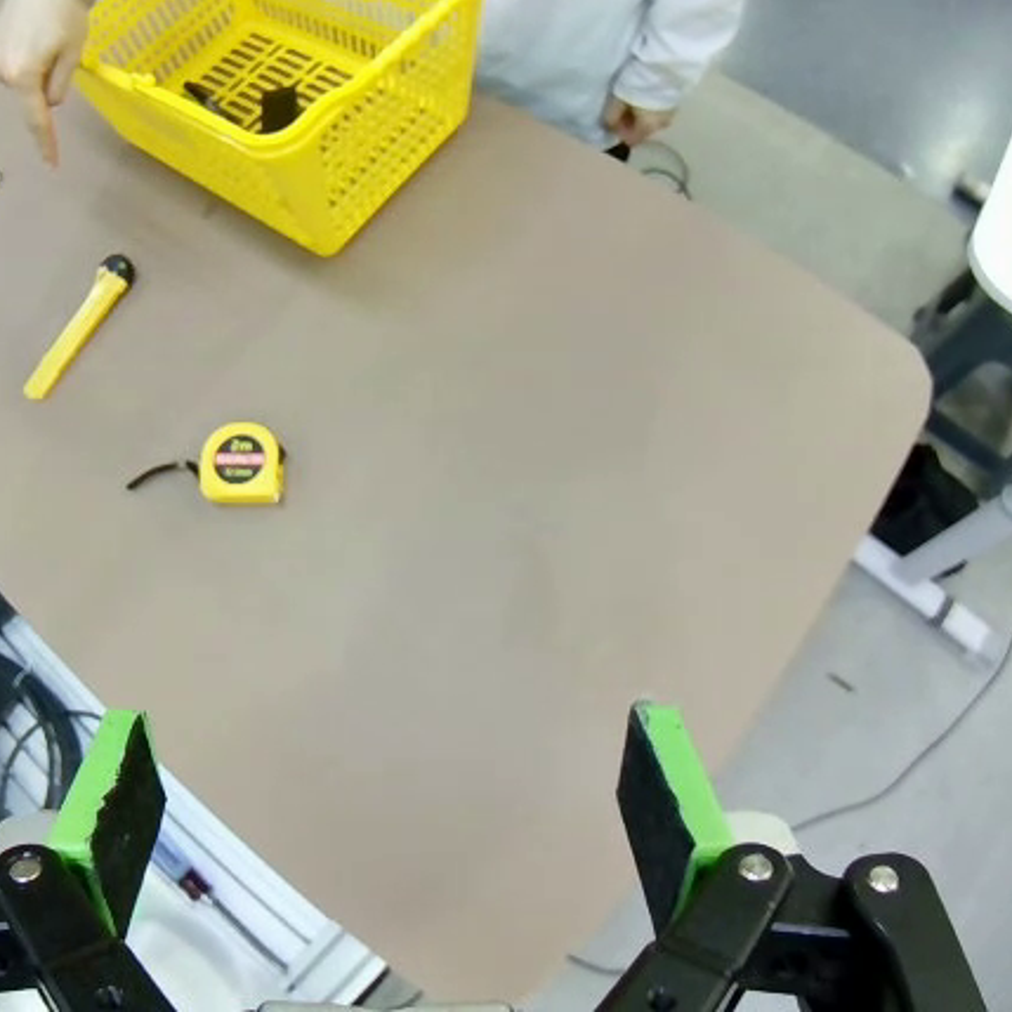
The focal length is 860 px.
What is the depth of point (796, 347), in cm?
59.9
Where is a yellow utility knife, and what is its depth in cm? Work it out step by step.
Pixel: (116, 274)
Edge pixels: (33, 400), (126, 260)
Apparent size = √((126 − 33)² + (400 − 260)²) = 168 px
Actual size ≈ 14.2 cm
Distance from the camera = focal length × actual size ÷ apparent size = 860 × 14.2 ÷ 168 = 72.7 cm
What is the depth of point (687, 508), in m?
0.573
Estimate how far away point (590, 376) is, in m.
0.616
